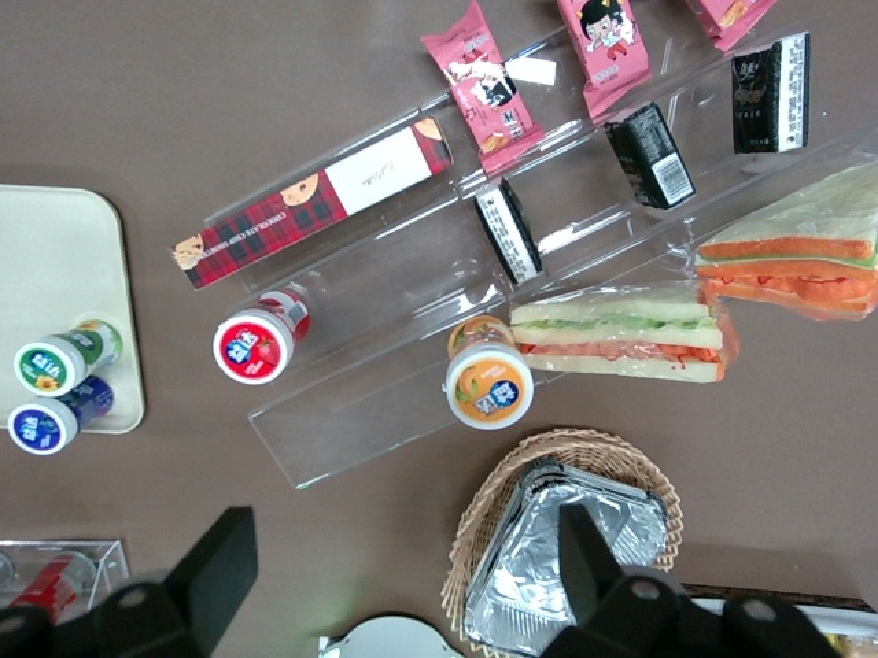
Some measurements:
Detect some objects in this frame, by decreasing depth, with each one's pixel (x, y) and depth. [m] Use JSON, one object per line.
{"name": "clear plastic tray", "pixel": [28, 558], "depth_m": 0.629}
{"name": "foil container", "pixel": [516, 602], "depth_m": 0.601}
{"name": "red can", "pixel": [66, 577], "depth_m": 0.595}
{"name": "wicker basket", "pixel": [609, 455], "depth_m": 0.551}
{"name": "clear plastic tray", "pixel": [383, 288], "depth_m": 0.541}
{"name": "white tray", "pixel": [62, 263], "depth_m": 0.540}
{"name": "clear plastic box", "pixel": [679, 56], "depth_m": 0.480}
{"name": "pink snack packet", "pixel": [471, 61], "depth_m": 0.423}
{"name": "pink snack packet", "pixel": [608, 44], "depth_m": 0.420}
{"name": "plaid cookie box", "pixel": [417, 152], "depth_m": 0.400}
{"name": "black snack packet", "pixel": [498, 209], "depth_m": 0.383}
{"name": "black snack packet", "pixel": [644, 144], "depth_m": 0.369}
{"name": "black snack packet", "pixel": [770, 85], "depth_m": 0.362}
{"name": "wrapped sandwich", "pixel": [672, 329], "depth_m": 0.306}
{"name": "wrapped sandwich", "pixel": [810, 251], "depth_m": 0.302}

